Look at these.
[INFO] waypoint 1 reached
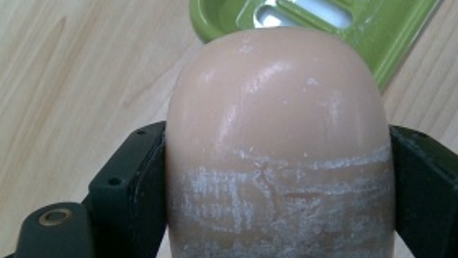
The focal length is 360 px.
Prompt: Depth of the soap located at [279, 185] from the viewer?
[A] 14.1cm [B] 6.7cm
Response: B

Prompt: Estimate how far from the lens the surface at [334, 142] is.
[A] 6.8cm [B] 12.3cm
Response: A

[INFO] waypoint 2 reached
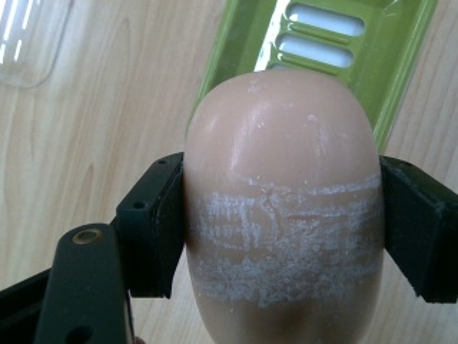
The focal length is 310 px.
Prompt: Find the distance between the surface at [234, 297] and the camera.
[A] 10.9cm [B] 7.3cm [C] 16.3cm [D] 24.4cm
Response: B

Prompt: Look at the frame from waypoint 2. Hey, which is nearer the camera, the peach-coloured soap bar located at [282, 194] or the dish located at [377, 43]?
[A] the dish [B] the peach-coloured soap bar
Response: B

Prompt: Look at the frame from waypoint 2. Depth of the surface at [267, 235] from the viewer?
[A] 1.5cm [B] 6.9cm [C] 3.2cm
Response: B

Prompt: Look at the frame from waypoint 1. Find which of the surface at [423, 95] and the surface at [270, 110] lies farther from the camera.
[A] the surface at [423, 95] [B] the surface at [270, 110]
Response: A

